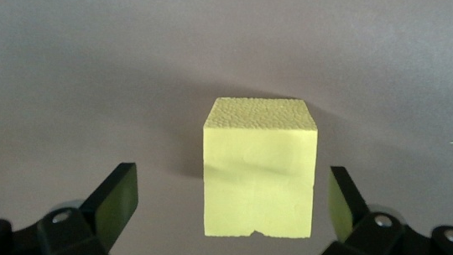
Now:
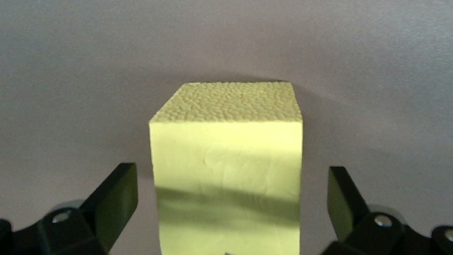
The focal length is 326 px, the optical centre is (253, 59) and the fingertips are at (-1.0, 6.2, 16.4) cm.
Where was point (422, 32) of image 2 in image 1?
[408, 63]
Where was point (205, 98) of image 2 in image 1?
[238, 110]
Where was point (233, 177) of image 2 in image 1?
[263, 172]
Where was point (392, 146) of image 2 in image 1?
[382, 154]
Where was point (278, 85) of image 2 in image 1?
[293, 102]
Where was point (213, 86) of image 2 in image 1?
[242, 101]
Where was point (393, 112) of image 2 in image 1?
[384, 127]
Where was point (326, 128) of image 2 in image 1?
[330, 138]
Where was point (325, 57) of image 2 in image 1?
[330, 80]
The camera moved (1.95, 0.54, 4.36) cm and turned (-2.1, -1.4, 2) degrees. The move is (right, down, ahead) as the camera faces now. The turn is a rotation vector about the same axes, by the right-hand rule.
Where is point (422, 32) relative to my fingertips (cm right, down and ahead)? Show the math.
Same point in image 1: (408, 63)
Lens distortion: small
With the camera's turn undone = (408, 63) rotated by (2.1, 1.4, -2) degrees = (418, 45)
Disparity in y = 45 - 32 = 13 px
Pixels from centre = 45 - 59 = -14 px
Depth = (focal length * move down - pixels from centre * move ahead) / disparity = (326 * 0.54 - (-14) * 4.36) / 13 = (176.04 - (-61.04)) / 13 = 237.08 / 13 = 18.2 cm
Right of the camera = (x - centre x) * depth / focal length = (422 - 253) * 18.2 / 326 = 9.4 cm
Down from the camera = (y - centre y) * depth / focal length = (32 - 59) * 18.2 / 326 = -1.5 cm
From the fingertips = (right, down, depth) - fingertips = (9.4, -1.5, 18.2) - (-1.0, 6.2, 16.4) = (10.4, -7.7, 1.8) cm
Would closing now pinch that exact spot? no
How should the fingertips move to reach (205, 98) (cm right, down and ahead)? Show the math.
Same point in image 1: (238, 110)
Lens distortion: small
With the camera's turn undone = (238, 110) rotated by (2.1, 1.4, -2) degrees = (248, 98)
Disparity in x = 248 - 205 = 43 px
Pixels from centre = 248 - 253 = -5 px
Depth = (focal length * move right - pixels from centre * move ahead) / disparity = (326 * 1.95 - (-5) * 4.36) / 43 = (635.7 - (-21.8)) / 43 = 657.5 / 43 = 15.3 cm
Right of the camera = (x - centre x) * depth / focal length = (205 - 253) * 15.3 / 326 = -2.3 cm
Down from the camera = (y - centre y) * depth / focal length = (98 - 59) * 15.3 / 326 = 1.8 cm
From the fingertips = (right, down, depth) - fingertips = (-2.3, 1.8, 15.3) - (-1.0, 6.2, 16.4) = (-1.3, -4.4, -1.1) cm
Would closing now pinch that exact spot? no
